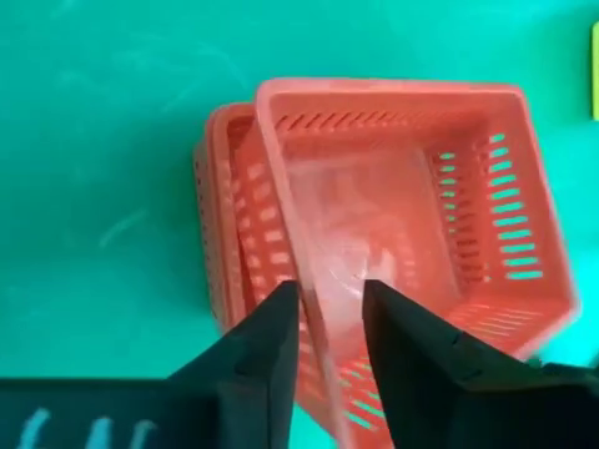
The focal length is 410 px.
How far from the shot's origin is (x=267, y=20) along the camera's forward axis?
196 mm

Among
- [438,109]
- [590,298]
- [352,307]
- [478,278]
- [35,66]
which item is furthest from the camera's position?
[590,298]

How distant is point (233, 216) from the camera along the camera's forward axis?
5.33 inches

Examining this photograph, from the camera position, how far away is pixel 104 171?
0.167 m

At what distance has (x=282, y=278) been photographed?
0.428ft

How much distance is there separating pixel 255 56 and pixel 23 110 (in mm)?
103

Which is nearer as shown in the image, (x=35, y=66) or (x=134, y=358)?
(x=35, y=66)

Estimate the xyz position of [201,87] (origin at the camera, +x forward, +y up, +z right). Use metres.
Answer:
(0.184, 0.062, -0.045)

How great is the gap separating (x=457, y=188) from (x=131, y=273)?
17.4cm

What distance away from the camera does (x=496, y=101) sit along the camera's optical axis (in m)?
0.190

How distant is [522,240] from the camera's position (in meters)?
0.205

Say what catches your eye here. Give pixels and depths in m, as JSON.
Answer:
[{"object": "askew top red basket", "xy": [391, 237], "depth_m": 0.218}]

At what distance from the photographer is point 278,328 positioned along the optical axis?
0.075 m

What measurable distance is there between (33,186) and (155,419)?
153mm

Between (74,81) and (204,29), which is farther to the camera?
(204,29)

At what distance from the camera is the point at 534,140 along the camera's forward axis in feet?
0.637

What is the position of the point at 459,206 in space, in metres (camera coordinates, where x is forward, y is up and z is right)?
(0.226, 0.010, 0.089)

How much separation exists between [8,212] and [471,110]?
203 millimetres
